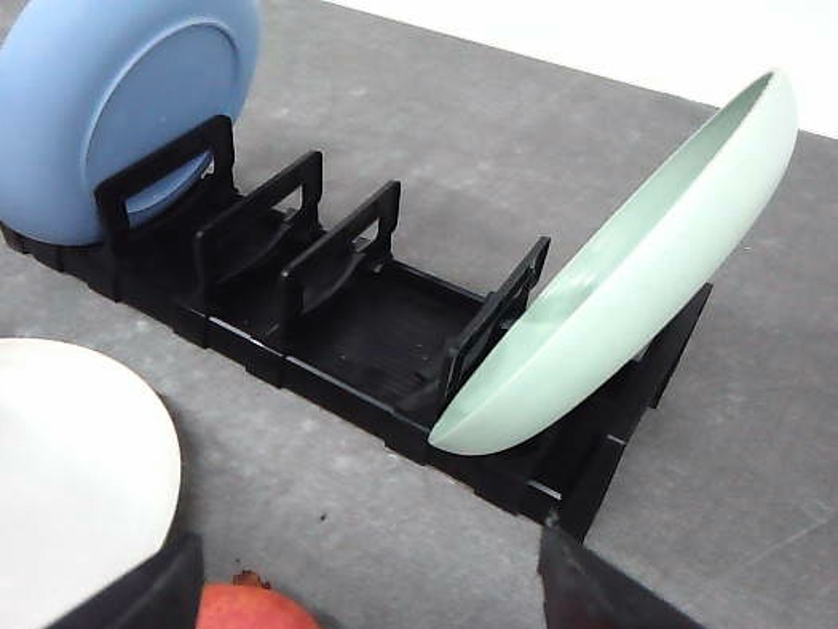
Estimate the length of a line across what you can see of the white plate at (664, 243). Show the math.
Physical size ≈ 16.1 cm
Edge pixels: (464, 454), (794, 107)
Size in pixels = √((794 − 464)² + (454 − 107)²) = 479 px
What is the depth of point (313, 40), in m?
0.701
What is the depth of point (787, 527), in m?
0.343
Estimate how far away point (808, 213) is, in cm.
52.4
